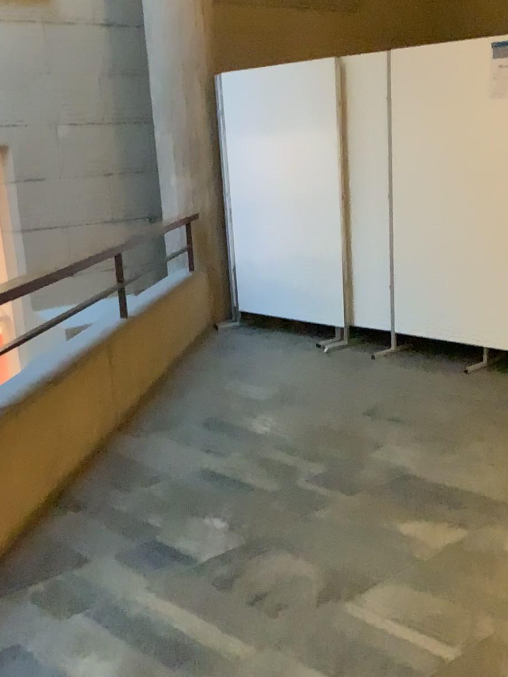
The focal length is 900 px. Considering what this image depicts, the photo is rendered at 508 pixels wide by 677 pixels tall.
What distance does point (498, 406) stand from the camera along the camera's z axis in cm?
475

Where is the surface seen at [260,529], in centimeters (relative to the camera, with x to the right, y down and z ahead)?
(3, 74, 346)

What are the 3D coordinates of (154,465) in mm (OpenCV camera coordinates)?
(-463, 595, 4207)

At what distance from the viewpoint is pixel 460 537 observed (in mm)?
3248

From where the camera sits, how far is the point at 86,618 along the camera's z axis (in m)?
2.87

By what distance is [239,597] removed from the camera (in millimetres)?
2951

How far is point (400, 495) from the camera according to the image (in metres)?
3.68

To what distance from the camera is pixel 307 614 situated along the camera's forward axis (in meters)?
2.81

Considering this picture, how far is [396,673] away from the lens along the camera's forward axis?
2.45 m

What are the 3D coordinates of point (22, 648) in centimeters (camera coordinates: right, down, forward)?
(-70, 93, 272)

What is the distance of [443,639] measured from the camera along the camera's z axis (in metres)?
2.60

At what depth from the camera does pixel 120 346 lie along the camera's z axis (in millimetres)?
5009
